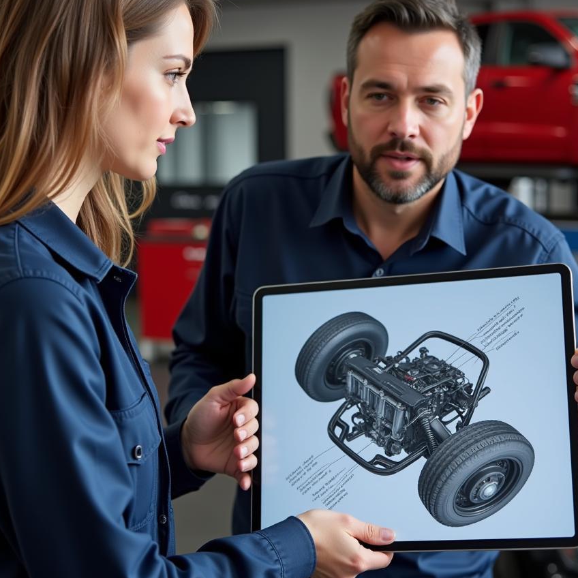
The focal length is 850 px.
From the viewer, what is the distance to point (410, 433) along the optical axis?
1.32 metres

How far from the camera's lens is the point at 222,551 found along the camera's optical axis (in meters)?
1.07

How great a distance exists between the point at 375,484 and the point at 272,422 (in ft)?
0.61

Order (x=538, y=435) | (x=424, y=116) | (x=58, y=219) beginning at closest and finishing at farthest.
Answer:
(x=58, y=219)
(x=538, y=435)
(x=424, y=116)

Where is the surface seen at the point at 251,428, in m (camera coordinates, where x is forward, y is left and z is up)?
(1.32, 0.06, -0.22)

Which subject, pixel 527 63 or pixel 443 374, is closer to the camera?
pixel 443 374

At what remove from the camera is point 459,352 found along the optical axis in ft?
4.44

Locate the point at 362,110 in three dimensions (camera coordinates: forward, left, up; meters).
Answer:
(1.74, -0.15, 0.37)

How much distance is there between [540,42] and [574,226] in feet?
8.10

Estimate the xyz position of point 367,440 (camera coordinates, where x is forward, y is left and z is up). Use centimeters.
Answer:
(134, -12, -24)

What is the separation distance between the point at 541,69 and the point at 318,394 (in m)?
4.46

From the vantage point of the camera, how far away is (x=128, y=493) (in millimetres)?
975

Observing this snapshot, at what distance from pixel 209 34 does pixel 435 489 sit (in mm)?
797

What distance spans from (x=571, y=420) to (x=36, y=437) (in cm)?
79

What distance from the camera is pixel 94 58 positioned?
101 cm

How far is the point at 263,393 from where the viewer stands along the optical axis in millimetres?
1369

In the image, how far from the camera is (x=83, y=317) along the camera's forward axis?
3.15 feet

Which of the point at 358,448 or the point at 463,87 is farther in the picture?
the point at 463,87

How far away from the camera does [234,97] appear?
11.0 metres

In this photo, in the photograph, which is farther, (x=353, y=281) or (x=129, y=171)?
(x=353, y=281)

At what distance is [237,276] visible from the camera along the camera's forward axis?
5.82 ft

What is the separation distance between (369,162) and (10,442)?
102 centimetres

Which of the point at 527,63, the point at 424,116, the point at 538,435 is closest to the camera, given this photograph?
the point at 538,435
